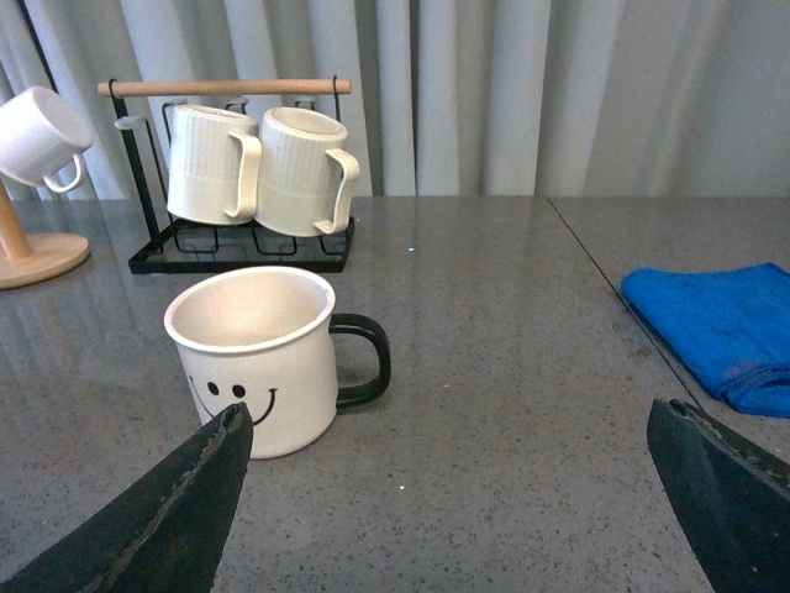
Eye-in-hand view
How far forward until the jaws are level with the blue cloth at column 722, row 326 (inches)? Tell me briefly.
9.4 in forward.
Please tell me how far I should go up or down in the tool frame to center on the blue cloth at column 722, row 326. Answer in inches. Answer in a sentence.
It's 5.3 in down in the gripper's frame.
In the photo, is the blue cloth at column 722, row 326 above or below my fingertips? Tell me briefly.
In the photo, the blue cloth at column 722, row 326 is above the fingertips.
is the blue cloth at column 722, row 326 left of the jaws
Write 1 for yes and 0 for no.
0
